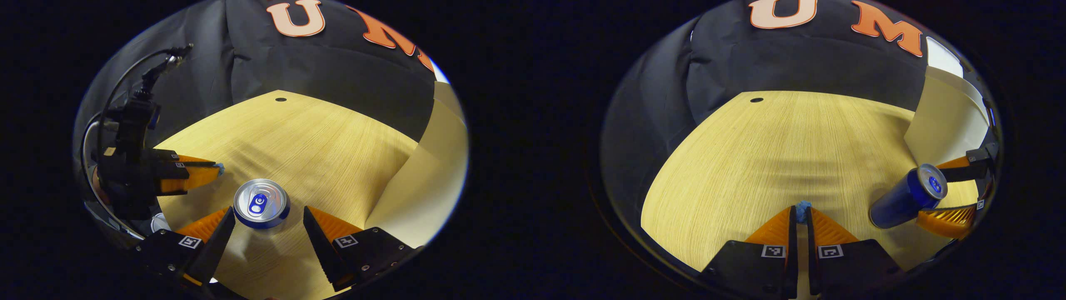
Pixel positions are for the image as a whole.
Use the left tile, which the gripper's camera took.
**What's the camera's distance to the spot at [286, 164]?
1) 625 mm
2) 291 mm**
2) 291 mm

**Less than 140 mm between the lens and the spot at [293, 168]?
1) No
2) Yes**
1) No

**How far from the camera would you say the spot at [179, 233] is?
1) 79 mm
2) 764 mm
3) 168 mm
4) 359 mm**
1) 79 mm

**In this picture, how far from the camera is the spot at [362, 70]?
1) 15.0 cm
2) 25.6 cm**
2) 25.6 cm

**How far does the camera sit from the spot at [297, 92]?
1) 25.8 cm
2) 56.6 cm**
2) 56.6 cm

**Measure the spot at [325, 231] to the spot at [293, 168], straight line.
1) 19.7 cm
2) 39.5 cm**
1) 19.7 cm

